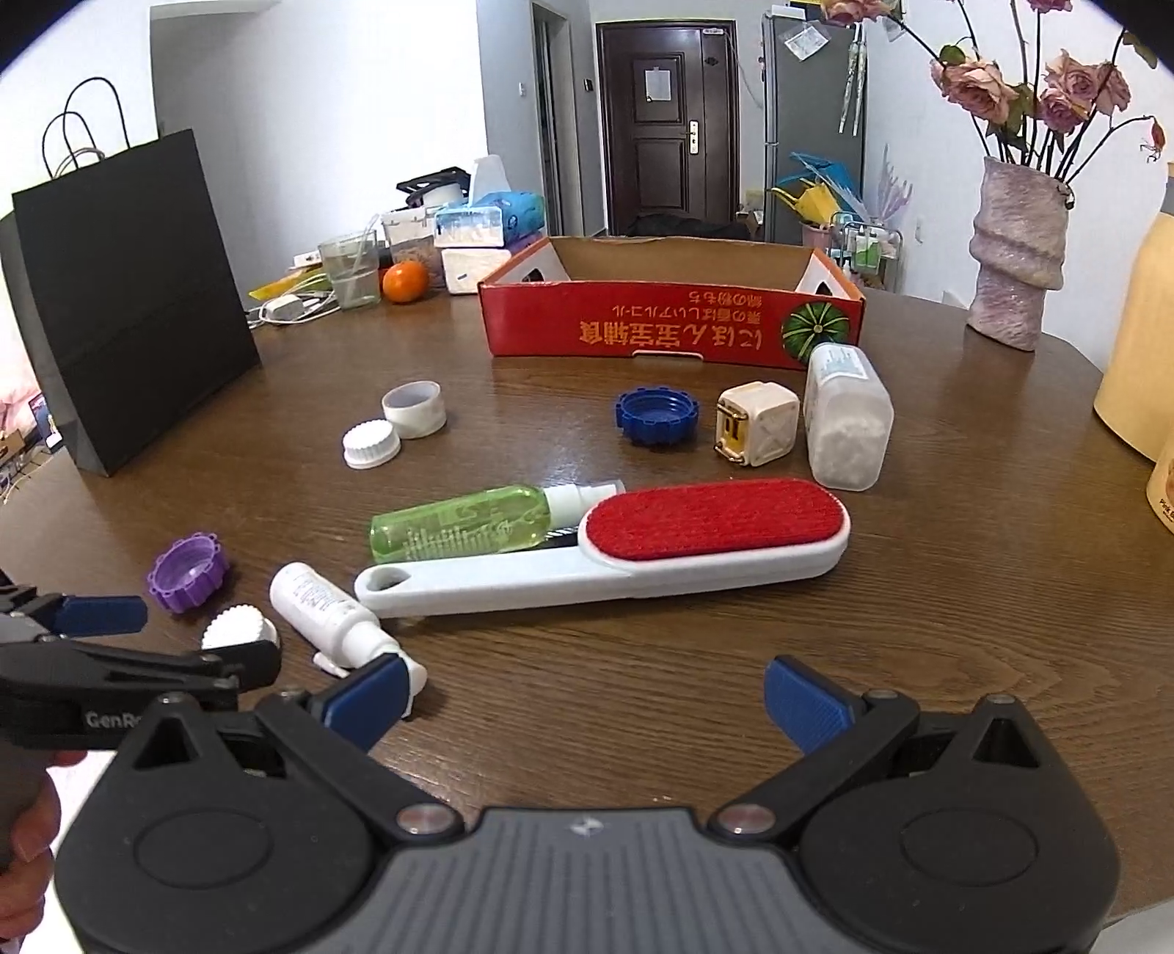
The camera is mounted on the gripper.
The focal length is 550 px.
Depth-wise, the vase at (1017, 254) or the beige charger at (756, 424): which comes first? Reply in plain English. In the comparison between the vase at (1017, 254) and the beige charger at (756, 424), the closer to the camera is the beige charger.
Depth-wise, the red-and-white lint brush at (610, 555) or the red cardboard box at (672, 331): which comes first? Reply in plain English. In the comparison between the red-and-white lint brush at (610, 555) and the red cardboard box at (672, 331), the closer to the camera is the red-and-white lint brush.
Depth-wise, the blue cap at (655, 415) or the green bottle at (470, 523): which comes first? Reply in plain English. In the comparison between the blue cap at (655, 415) and the green bottle at (470, 523), the closer to the camera is the green bottle.
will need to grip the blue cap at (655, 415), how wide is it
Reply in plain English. In reality, the blue cap at (655, 415) is 0.053 m wide.
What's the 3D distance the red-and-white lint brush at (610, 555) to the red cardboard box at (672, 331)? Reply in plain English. As the crow flies, the red-and-white lint brush at (610, 555) to the red cardboard box at (672, 331) is 0.271 m.
